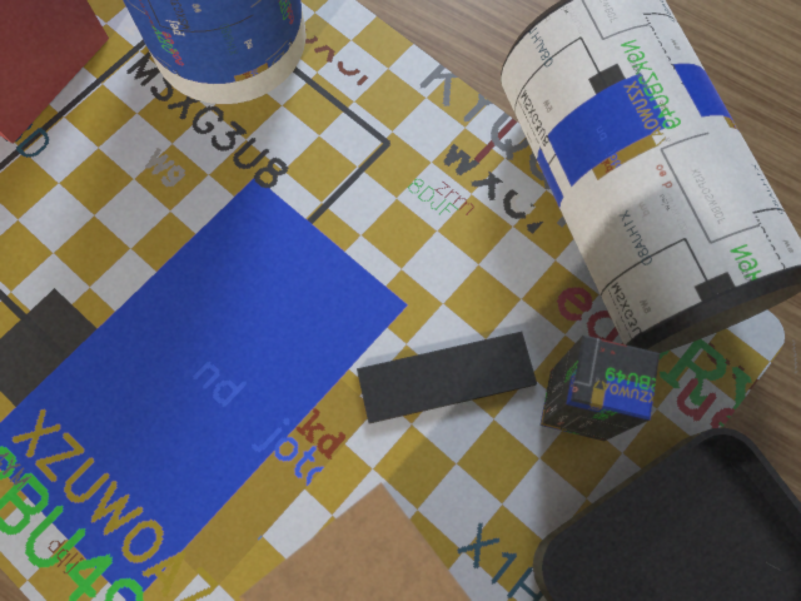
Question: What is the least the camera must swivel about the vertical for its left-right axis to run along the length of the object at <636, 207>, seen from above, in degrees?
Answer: 70

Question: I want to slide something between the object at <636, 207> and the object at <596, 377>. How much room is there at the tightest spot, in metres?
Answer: 0.007

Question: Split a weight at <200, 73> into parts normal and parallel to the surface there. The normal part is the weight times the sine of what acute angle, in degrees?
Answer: 0

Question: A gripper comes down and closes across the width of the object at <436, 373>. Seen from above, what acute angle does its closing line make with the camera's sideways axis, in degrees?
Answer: 77

